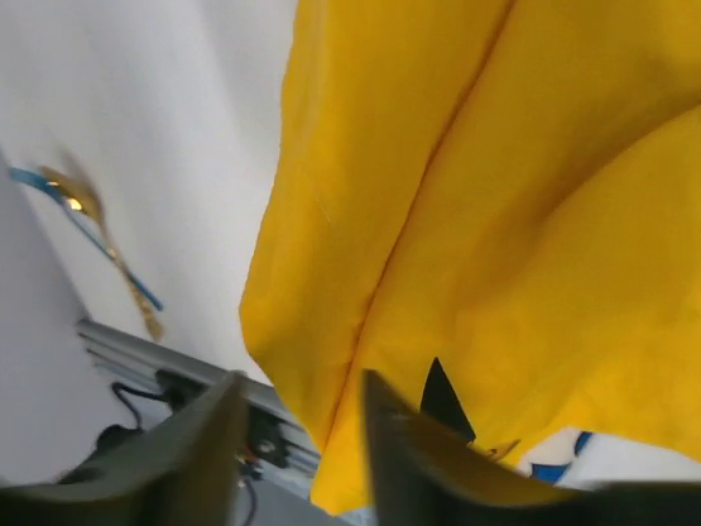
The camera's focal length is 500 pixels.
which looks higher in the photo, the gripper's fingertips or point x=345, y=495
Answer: the gripper's fingertips
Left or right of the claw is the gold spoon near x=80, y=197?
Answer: left
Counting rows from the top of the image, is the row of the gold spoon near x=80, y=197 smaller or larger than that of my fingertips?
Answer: smaller
